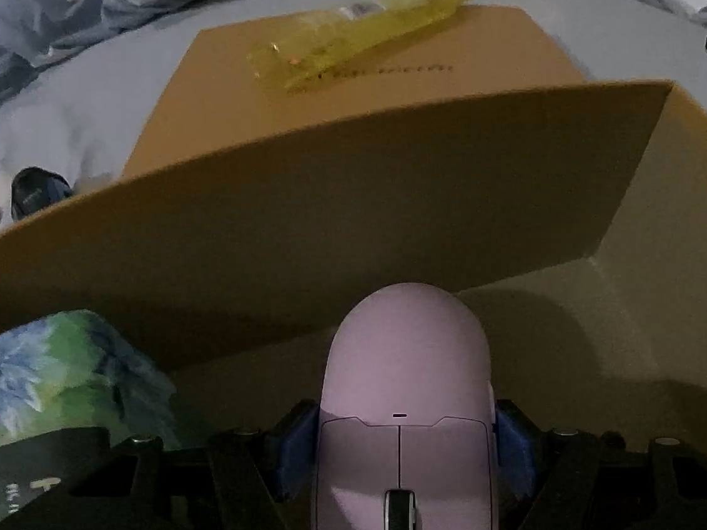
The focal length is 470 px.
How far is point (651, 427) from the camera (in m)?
0.184
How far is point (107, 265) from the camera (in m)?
0.128
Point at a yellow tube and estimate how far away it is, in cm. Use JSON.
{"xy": [360, 34], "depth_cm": 26.4}
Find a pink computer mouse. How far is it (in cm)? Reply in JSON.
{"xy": [405, 374], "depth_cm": 12.7}
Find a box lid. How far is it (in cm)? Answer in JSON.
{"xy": [504, 46], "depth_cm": 29.3}
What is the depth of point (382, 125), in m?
0.125
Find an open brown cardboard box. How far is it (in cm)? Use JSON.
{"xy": [329, 199], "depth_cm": 14.2}
